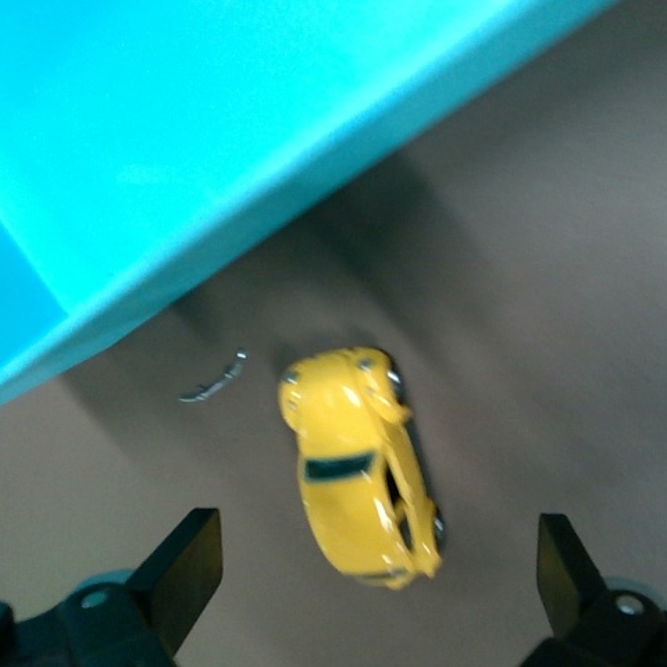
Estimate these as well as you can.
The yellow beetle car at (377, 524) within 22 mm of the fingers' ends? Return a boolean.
false
